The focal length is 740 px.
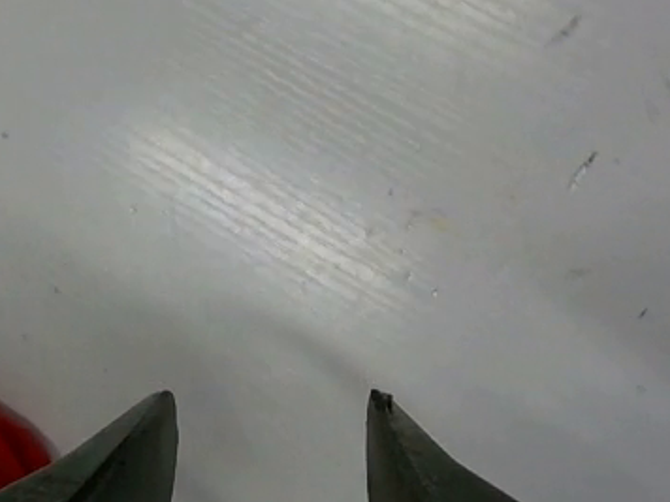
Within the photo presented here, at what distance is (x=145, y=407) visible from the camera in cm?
13.2

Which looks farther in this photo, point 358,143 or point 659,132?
point 358,143

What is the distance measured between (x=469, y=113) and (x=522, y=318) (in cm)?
6.1

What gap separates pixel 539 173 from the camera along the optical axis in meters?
0.212

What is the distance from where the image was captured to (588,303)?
0.211 meters

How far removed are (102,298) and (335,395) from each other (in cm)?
10.7

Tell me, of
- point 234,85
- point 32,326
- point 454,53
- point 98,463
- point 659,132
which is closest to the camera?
point 98,463

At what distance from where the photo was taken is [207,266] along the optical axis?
0.267 meters

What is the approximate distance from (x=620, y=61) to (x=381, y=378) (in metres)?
0.116

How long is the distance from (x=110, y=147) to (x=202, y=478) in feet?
0.434

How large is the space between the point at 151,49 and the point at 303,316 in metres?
0.109

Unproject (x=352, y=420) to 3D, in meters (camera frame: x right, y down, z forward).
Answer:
(0.006, 0.058, 0.249)

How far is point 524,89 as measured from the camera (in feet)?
0.694

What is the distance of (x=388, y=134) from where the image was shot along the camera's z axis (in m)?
0.230

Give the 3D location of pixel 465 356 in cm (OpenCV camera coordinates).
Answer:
(4.0, 3.3, 22.8)

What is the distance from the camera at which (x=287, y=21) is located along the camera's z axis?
0.788 ft

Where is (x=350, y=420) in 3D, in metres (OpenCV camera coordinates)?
(0.005, 0.058, 0.249)

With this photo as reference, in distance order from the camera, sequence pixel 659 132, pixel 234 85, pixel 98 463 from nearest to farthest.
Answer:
pixel 98 463, pixel 659 132, pixel 234 85

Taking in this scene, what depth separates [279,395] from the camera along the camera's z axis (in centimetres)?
26.1

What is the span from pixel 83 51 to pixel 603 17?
0.181 metres

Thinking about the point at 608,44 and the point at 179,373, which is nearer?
the point at 608,44

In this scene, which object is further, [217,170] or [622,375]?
[217,170]

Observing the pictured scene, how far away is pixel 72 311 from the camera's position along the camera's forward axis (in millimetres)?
301
